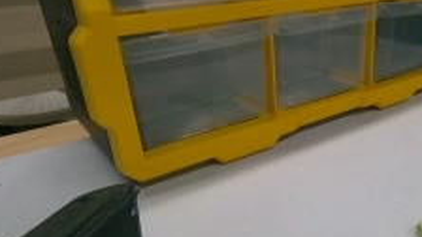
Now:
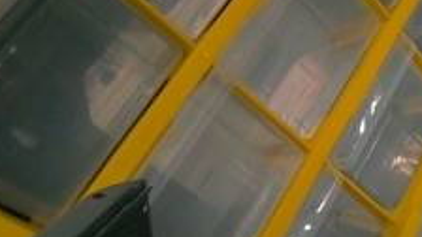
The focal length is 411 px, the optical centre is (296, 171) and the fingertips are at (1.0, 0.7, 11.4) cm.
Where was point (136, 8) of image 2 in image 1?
out of view
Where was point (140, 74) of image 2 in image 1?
out of view
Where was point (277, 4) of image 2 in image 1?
out of view
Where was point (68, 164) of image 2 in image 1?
out of view
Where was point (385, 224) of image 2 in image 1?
[268, 111]
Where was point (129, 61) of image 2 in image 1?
out of view
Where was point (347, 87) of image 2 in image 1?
out of view
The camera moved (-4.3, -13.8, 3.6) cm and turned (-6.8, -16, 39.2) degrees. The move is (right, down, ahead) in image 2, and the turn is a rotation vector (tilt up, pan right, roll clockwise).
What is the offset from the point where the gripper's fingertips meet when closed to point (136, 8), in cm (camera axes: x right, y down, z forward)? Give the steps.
In image 1: out of view, so can't triangulate
Estimated depth ≈ 21.1 cm
Right of the camera ≈ -8.3 cm
Down from the camera ≈ -8.5 cm
From the fingertips = (right, down, depth) - fingertips = (-8.3, -8.5, 21.1) - (1.0, 0.7, 11.4) = (-9.3, -9.2, 9.7) cm
Between the fingers? no
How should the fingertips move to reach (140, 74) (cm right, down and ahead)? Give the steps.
In image 1: out of view, so can't triangulate
Estimated depth ≈ 21.4 cm
Right of the camera = (x - centre x) * depth / focal length = (140 - 296) * 21.4 / 411 = -8.1 cm
Down from the camera = (y - centre y) * depth / focal length = (74 - 171) * 21.4 / 411 = -5.1 cm
From the fingertips = (right, down, depth) - fingertips = (-8.1, -5.1, 21.4) - (1.0, 0.7, 11.4) = (-9.1, -5.8, 10.0) cm
Between the fingers? no
